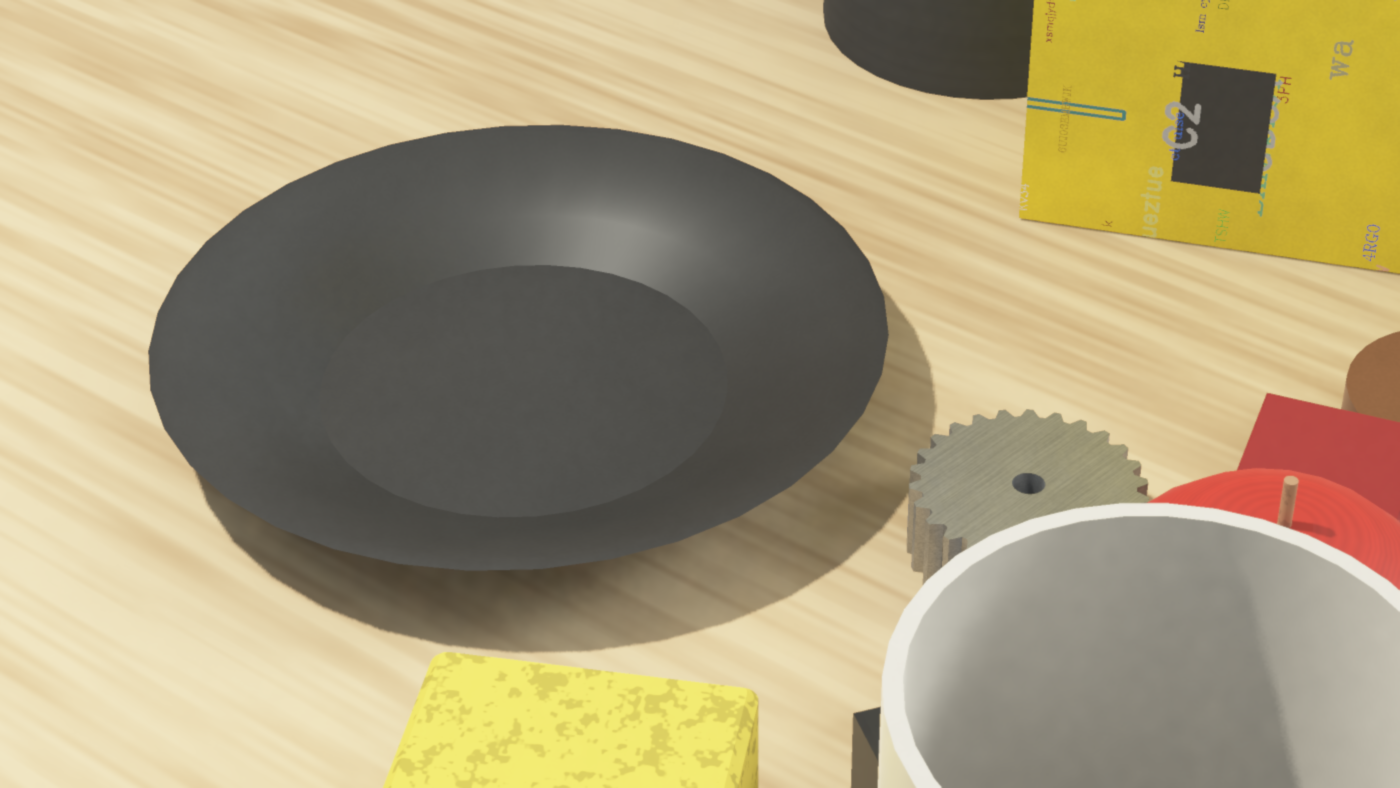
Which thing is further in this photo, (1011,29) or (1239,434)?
(1011,29)

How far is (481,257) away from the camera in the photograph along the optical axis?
646 mm

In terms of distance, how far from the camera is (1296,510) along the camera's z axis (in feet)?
1.565

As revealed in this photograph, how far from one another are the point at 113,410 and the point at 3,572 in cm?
5.7

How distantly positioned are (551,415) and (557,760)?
142mm

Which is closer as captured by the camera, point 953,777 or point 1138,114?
point 953,777

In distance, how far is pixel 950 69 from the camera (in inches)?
27.75

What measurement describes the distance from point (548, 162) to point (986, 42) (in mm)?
124

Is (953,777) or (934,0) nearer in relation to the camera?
(953,777)

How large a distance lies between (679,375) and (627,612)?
0.248ft

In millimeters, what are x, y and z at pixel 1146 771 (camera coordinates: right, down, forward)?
(75, 64, 449)

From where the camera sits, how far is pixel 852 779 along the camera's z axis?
501mm

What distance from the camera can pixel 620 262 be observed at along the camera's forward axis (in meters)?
0.643

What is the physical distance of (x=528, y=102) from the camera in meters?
0.711

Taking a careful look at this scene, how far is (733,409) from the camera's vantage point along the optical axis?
59.9cm

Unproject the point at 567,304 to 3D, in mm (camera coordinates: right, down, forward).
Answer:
(-31, -21, 633)

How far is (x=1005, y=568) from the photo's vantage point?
41.3 centimetres
